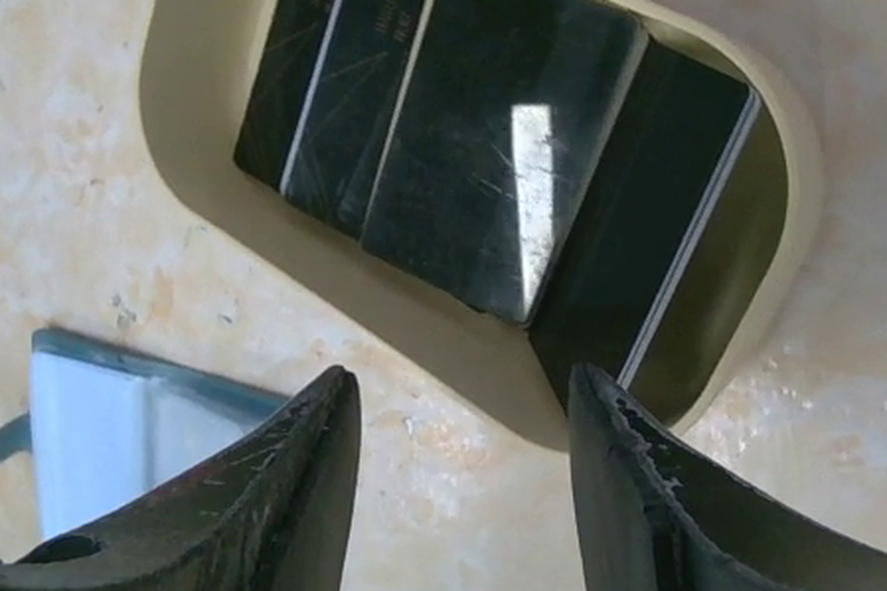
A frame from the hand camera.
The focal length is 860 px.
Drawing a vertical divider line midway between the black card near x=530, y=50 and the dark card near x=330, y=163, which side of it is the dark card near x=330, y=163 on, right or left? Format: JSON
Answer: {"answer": "left"}
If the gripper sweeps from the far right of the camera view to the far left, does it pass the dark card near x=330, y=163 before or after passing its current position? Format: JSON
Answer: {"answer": "after"}
